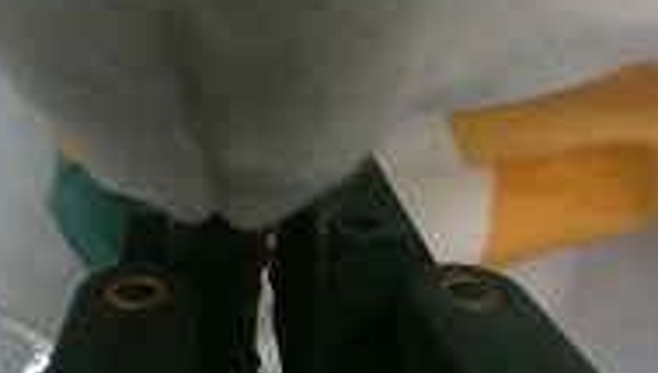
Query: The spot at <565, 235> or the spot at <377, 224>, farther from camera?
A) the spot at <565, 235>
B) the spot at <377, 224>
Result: A
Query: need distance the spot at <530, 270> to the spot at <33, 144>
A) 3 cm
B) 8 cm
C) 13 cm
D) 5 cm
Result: C
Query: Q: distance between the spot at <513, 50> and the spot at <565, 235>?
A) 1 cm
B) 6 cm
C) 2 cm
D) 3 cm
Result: B
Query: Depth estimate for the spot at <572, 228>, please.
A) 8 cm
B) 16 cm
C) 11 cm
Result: B
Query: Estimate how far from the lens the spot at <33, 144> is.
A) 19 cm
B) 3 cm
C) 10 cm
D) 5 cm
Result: A
